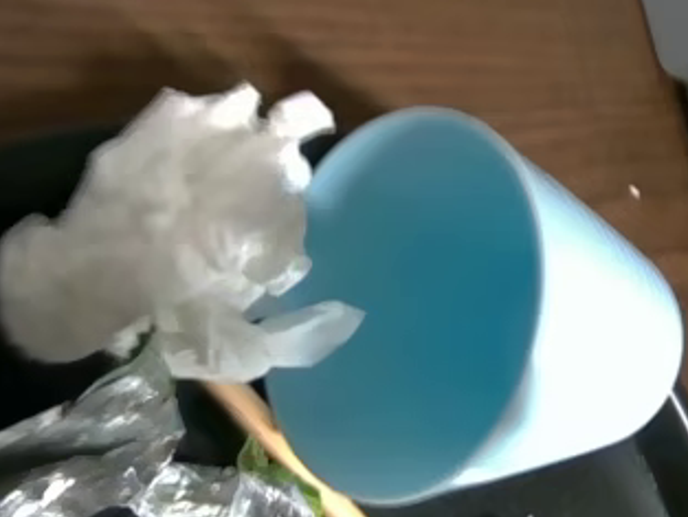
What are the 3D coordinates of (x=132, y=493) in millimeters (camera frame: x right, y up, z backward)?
(-34, -39, -119)

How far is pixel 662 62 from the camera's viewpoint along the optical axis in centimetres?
31.1

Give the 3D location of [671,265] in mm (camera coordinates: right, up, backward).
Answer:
(140, -3, -291)

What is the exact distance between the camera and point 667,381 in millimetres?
167

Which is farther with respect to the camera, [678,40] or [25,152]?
[678,40]

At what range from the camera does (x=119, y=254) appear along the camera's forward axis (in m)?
0.125

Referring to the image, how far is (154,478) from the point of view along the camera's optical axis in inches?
4.85

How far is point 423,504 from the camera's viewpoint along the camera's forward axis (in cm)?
18.5

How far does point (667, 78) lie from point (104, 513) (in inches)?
12.25

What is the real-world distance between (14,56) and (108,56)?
19mm

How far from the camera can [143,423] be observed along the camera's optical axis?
0.120m

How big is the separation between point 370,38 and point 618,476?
0.166 meters

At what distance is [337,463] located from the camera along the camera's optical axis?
135mm

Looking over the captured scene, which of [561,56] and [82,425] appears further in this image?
[561,56]

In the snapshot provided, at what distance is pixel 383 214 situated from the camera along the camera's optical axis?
144 millimetres

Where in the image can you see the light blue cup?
(471, 300)

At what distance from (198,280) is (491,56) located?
0.157 meters

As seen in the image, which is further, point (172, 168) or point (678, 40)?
point (678, 40)
